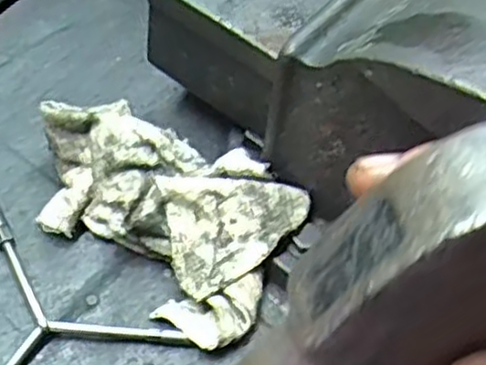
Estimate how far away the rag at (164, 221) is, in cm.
57.2
